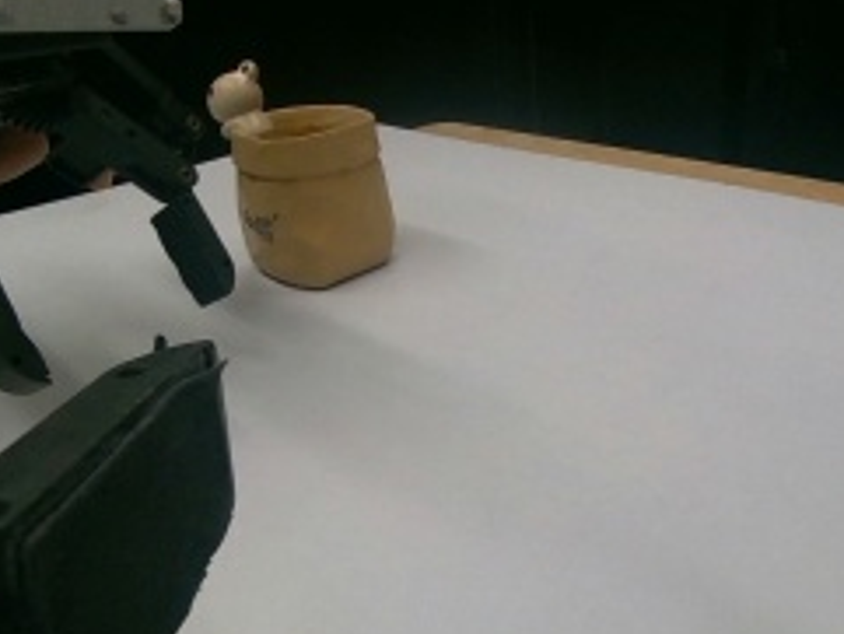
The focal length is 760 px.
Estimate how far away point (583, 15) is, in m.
1.39
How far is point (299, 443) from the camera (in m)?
0.27
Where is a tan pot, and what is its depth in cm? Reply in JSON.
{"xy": [313, 187], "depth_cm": 36.2}
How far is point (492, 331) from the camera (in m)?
0.33
